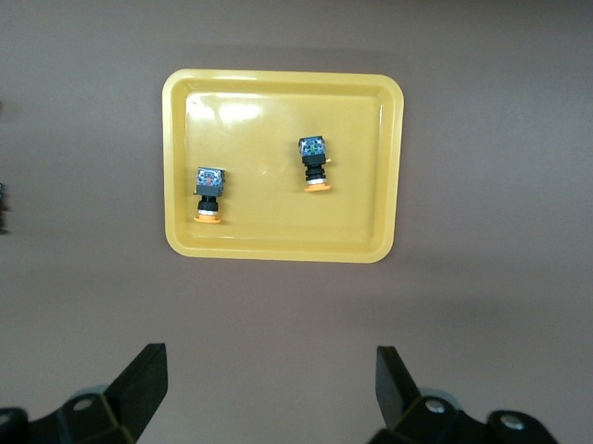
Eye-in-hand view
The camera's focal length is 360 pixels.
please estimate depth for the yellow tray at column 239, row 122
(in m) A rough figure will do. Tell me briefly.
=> The depth of the yellow tray at column 239, row 122 is 0.53m.
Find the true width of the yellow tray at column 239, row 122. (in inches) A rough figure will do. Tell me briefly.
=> Measured across, the yellow tray at column 239, row 122 comes to 13in.
